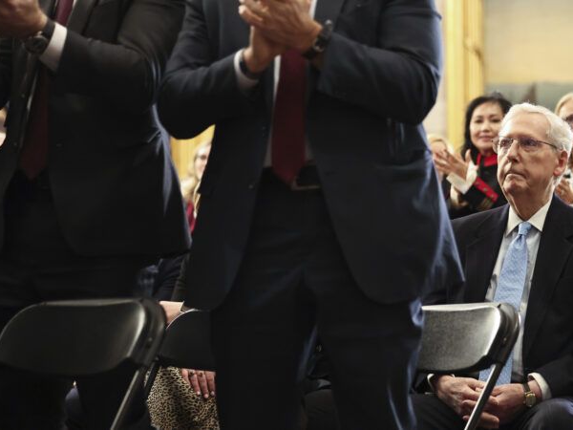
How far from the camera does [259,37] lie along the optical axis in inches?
168

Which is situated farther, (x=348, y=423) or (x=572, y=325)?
(x=572, y=325)

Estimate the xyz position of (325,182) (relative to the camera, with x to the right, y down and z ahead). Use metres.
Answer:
(0.09, -0.07, 4.30)

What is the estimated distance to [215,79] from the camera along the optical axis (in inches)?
173

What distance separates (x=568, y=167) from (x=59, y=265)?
524 centimetres

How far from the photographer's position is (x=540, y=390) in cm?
603

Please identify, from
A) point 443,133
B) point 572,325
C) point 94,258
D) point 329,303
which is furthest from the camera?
point 443,133

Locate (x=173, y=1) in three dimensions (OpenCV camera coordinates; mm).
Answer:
(-312, -588, 5317)

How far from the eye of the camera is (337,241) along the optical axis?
4307mm

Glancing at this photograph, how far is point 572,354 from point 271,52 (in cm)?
225

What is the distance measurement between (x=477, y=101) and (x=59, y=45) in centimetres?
544

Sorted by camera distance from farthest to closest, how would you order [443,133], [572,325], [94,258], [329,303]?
[443,133] → [572,325] → [94,258] → [329,303]

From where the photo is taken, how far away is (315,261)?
170 inches

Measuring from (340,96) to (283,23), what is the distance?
22 centimetres

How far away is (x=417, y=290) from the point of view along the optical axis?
14.1ft

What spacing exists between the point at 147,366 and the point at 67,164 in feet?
2.92

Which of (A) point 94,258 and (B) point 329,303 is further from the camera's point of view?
(A) point 94,258

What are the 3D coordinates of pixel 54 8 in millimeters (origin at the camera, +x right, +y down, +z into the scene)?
(-650, -580, 5412)

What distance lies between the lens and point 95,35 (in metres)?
5.22

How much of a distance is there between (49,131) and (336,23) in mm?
974

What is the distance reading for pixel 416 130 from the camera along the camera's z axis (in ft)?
15.0

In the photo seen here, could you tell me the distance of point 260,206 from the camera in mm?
4438
